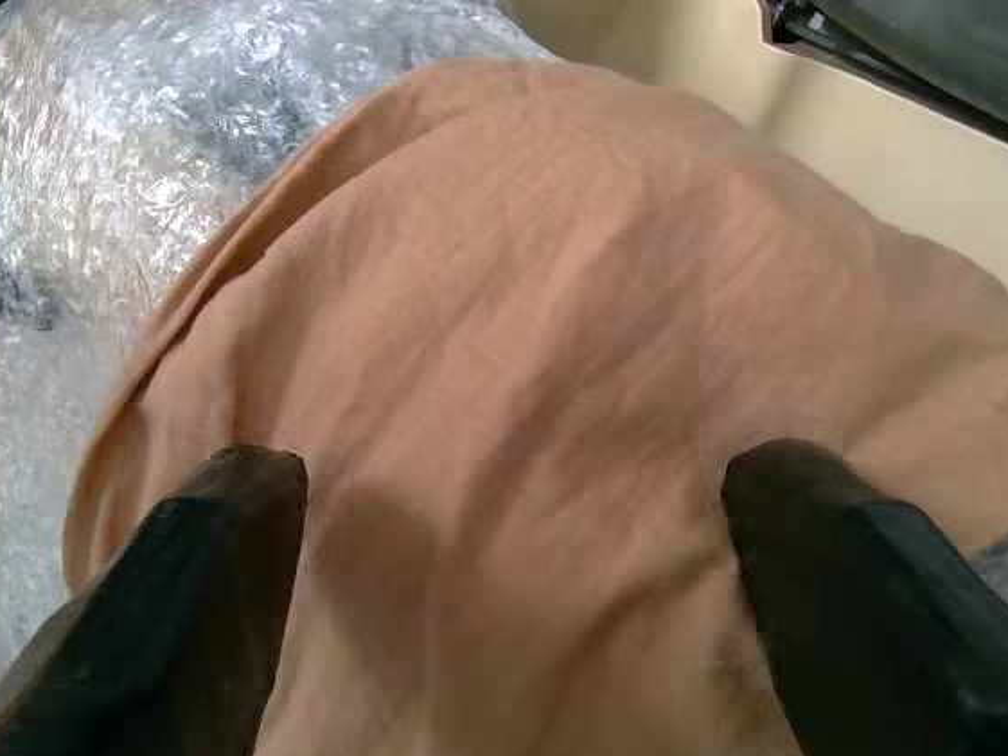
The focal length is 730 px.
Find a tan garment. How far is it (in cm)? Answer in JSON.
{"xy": [538, 288], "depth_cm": 10.4}
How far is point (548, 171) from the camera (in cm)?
10.8
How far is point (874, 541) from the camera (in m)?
0.070
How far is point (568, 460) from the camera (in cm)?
10.5
